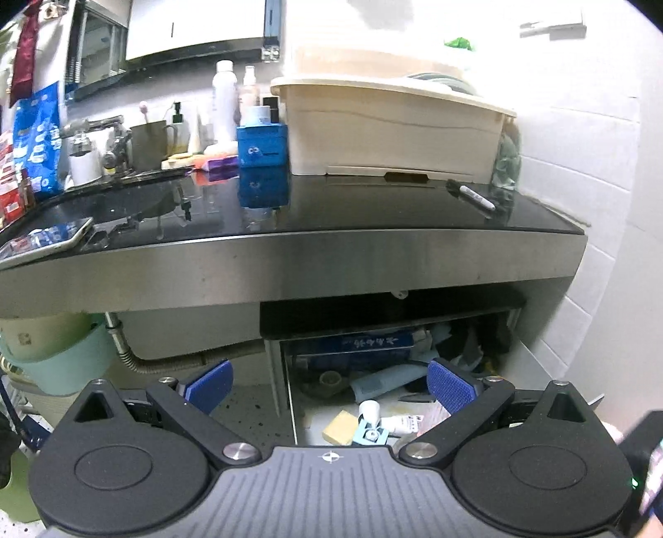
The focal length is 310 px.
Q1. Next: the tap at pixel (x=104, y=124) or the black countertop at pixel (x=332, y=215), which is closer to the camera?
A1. The black countertop.

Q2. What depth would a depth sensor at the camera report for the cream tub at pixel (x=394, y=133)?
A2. ~17.1 inches.

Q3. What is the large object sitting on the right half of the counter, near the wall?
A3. A plastic storage bin

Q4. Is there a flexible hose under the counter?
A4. Yes, a flexible hose runs below the counter.

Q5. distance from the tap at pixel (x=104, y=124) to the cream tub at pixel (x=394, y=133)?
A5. ~25.4 inches.

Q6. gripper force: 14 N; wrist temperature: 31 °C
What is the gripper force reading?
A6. 14 N

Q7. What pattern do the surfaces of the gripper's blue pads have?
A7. A fine dotted texture

